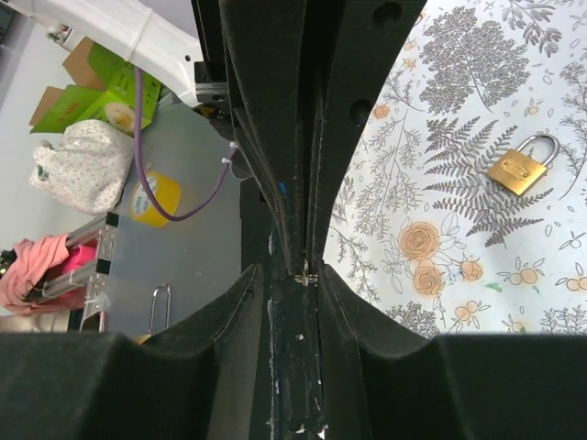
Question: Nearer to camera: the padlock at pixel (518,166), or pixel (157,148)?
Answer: The padlock at pixel (518,166)

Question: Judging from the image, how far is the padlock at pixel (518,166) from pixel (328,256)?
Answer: Approx. 20.8 centimeters

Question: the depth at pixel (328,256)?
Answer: Approx. 41.9 centimeters

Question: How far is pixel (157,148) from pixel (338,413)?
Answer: Approx. 79.8 centimeters

